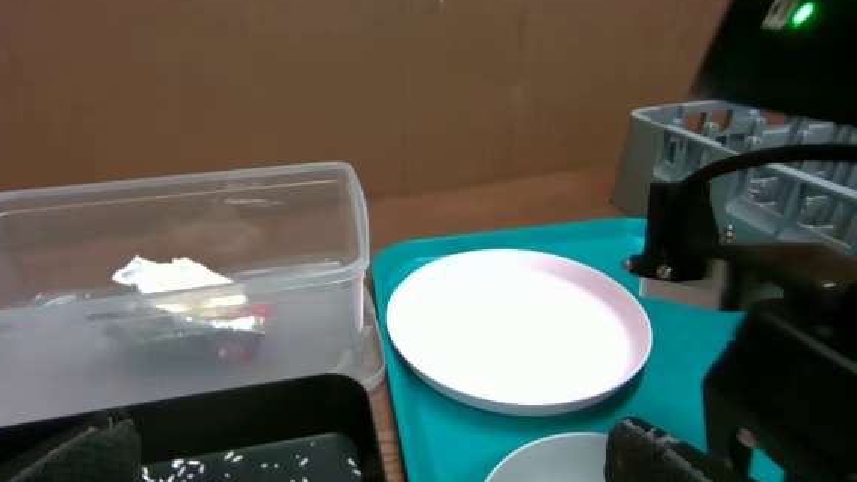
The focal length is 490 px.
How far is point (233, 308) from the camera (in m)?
0.280
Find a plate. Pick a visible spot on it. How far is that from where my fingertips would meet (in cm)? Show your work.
Where the fingertips would meet: pixel (370, 436), depth ~ 9.5 cm
Plate: pixel (519, 330), depth ~ 37.1 cm
Forward = object depth - fingertip depth = 37.1 - 9.5 = 27.6 cm
Right of the fingertips ~ 11.0 cm
Down from the fingertips ~ 1.7 cm
Distance = sqrt(forward**2 + right**2 + down**2) = sqrt(27.6**2 + 11.0**2 + 1.7**2) = 29.8 cm
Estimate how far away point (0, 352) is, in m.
0.279
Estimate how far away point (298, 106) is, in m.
0.559
